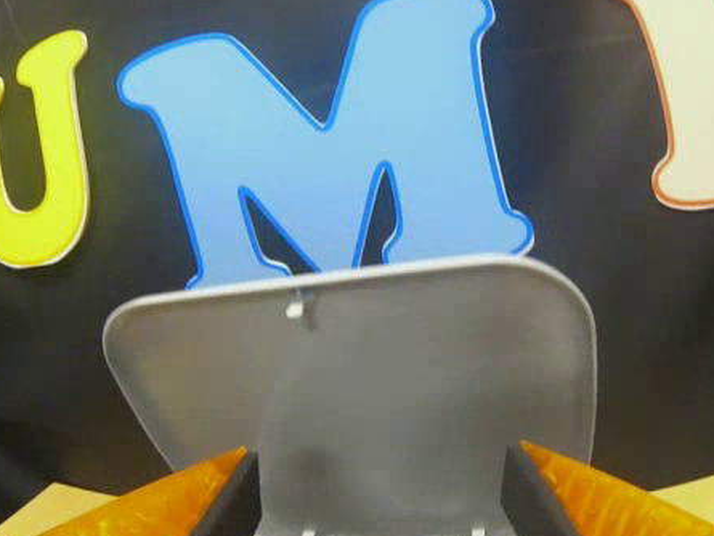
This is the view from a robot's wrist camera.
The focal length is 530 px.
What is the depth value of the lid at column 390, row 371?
Looks like 0.179 m.
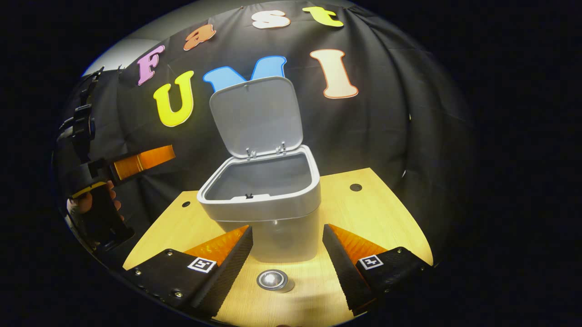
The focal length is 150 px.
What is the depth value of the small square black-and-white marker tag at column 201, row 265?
Looks like 0.058 m.
